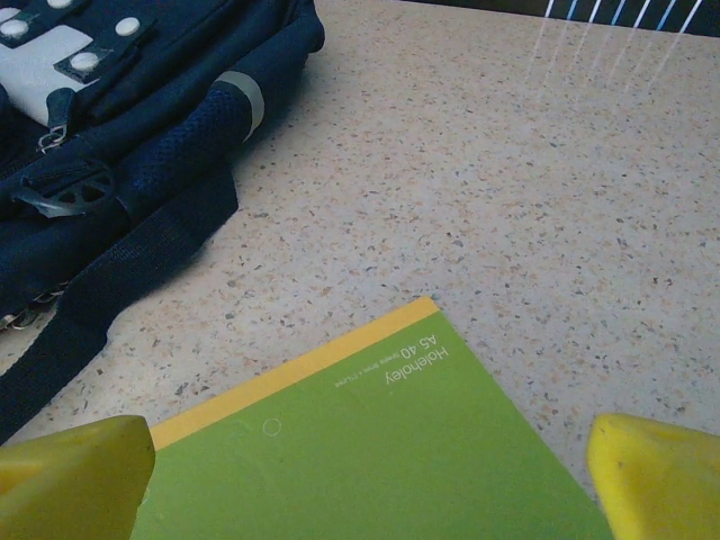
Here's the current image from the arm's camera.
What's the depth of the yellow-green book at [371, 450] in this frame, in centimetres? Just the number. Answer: 15.6
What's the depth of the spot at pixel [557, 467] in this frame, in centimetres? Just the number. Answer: 15.3
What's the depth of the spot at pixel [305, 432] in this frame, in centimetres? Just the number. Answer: 15.9
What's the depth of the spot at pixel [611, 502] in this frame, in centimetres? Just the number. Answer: 8.6
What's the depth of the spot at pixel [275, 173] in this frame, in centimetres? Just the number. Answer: 24.9
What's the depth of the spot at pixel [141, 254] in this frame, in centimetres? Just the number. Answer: 19.1
